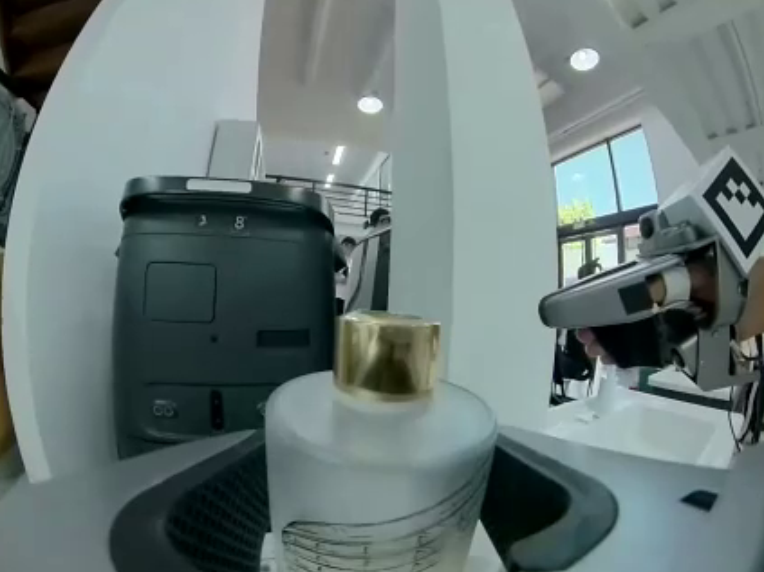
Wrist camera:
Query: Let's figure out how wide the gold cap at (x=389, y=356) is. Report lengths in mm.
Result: 33mm
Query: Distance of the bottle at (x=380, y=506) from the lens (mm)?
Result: 72mm
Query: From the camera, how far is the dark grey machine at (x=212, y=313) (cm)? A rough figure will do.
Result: 50cm
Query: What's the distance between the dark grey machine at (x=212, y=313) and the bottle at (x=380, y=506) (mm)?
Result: 540mm
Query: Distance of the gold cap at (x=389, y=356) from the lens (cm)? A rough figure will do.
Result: 8cm
